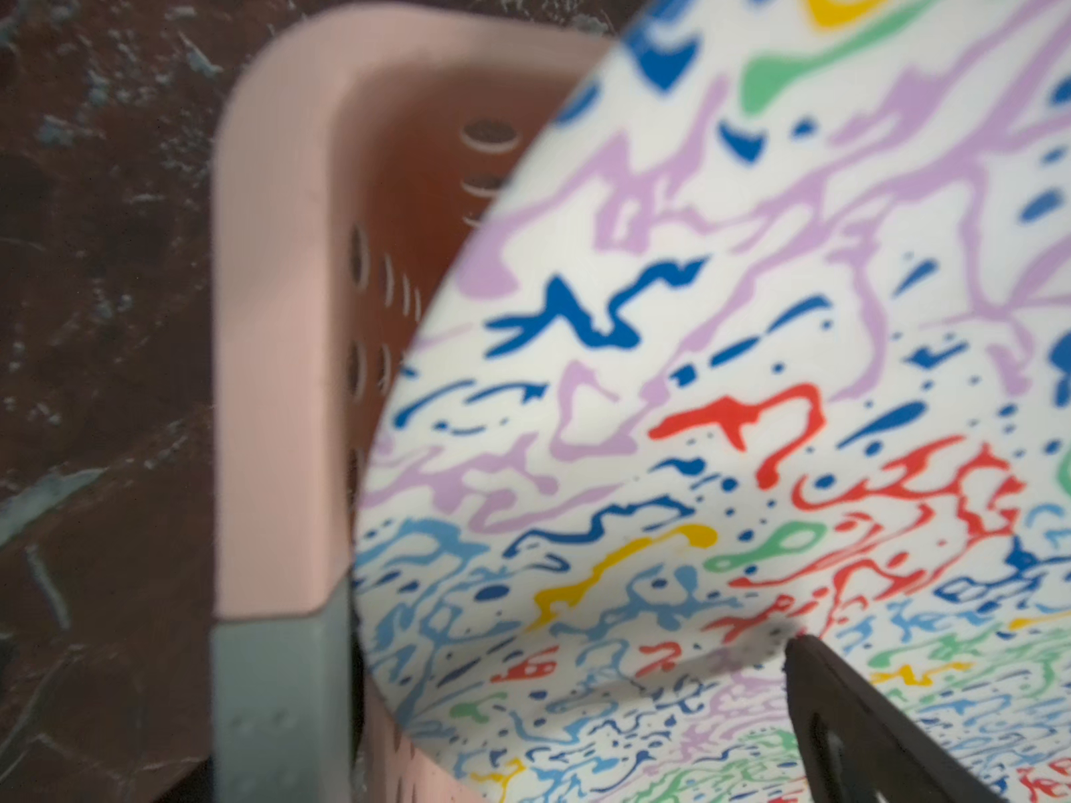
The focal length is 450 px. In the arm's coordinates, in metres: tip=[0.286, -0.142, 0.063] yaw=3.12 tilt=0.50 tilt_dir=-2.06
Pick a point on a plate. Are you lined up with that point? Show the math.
Plate: pixel (811, 363)
Going straight down, the gripper lands at: (576, 654)
Gap right in the image: about 0.019 m
Gap up in the image: about 0.055 m
Image right, in the arm's axes = (cos(yaw), sin(yaw)) = (cos(3.12), sin(3.12)) = (-1.000, 0.022)
Image up, in the arm's axes = (-sin(yaw), cos(yaw)) = (-0.022, -1.000)
Move = gap right * image right + gap up * image up = 0.019 * (-1.000, 0.022) + 0.055 * (-0.022, -1.000) = (-0.020, -0.055) m
Goal = tip + move = (0.286, -0.142) + (-0.020, -0.055) = (0.266, -0.197) m
Length of the move = sqrt((-0.020)^2 + (-0.055)^2) = 0.059 m
Lined up (within 0.02 m)? 0.059 >= 0.02, so no
